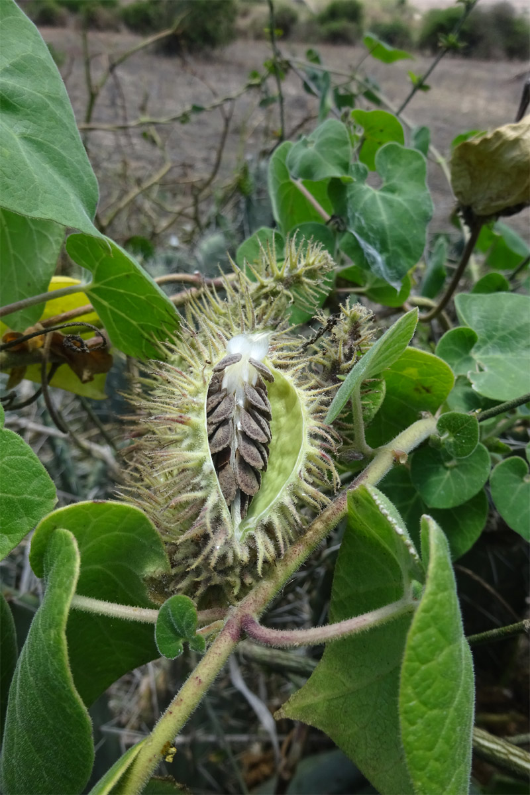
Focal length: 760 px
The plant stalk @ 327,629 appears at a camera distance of 16 centimeters.
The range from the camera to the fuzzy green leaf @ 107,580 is 18 centimeters.
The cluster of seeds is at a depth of 18 centimeters.
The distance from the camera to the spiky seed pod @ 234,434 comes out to 18 centimeters.
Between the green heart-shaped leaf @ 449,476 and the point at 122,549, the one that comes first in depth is the point at 122,549.
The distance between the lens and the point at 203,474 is 17 centimeters.
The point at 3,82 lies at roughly 19 centimeters from the camera.
